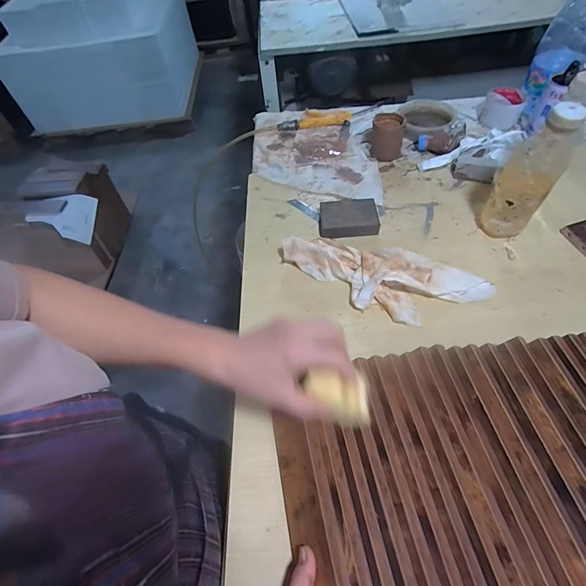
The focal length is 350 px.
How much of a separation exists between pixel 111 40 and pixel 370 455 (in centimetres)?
263.4

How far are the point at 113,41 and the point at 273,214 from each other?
7.162 ft

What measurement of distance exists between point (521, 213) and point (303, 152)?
1.458 ft

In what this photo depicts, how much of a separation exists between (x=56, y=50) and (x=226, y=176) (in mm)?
1316

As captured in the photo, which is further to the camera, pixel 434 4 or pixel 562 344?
pixel 434 4

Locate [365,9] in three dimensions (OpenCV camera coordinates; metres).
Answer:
(0.244, -0.950, 1.172)

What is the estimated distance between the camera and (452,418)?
386mm

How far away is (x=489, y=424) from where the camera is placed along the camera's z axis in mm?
376

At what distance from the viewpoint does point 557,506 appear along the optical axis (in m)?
0.332

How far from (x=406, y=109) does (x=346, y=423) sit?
766 mm

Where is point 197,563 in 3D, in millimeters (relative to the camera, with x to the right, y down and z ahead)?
(-85, 241, 310)

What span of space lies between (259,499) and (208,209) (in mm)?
1832

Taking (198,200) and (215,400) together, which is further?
(198,200)

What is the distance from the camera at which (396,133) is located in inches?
28.00

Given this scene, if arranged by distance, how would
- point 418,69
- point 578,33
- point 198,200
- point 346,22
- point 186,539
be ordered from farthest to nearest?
point 198,200 > point 418,69 > point 346,22 > point 578,33 > point 186,539

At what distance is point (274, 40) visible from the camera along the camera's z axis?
3.688ft

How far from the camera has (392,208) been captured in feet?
2.124

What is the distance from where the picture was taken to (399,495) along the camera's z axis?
33.9cm

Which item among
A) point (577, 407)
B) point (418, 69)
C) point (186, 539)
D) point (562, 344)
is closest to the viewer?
point (186, 539)

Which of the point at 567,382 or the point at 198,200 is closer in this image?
the point at 567,382

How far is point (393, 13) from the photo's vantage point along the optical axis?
3.841 ft

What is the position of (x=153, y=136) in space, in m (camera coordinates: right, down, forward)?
(-1.012, -1.134, 2.533)

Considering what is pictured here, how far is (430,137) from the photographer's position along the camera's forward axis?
29.32 inches
